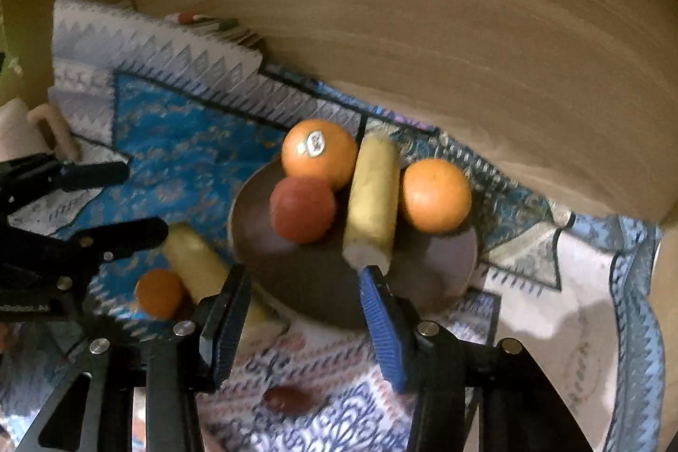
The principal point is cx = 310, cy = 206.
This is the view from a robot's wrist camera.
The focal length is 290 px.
- Provide the 3D position vector of the red apple in the camera's frame, axes x right, y down, z forward, in cm.
= (0.0, 0.5, 19.4)
